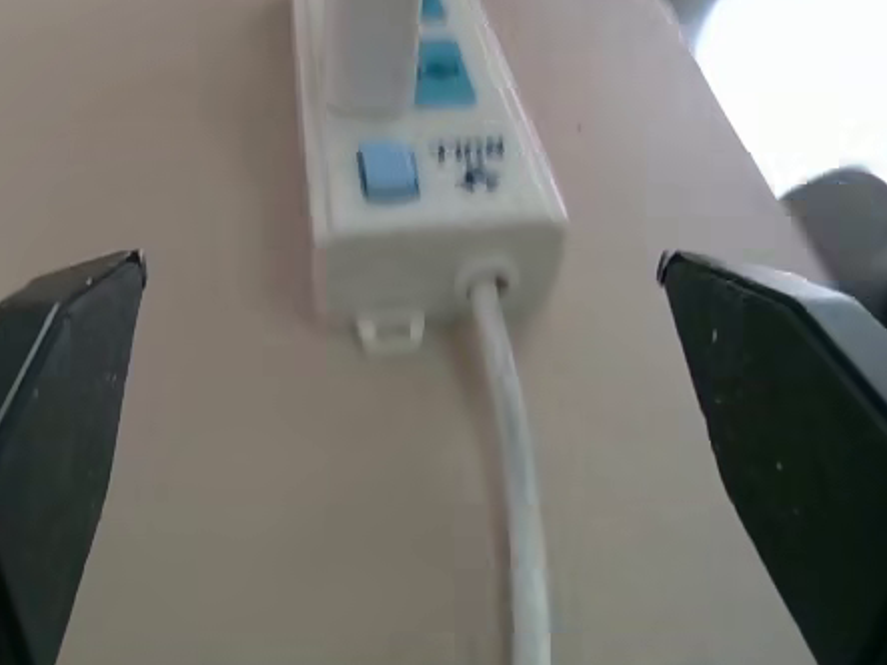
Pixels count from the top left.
need width of the blue switch
1.3 cm
Estimate how far from the lens the blue switch is.
17.7 cm
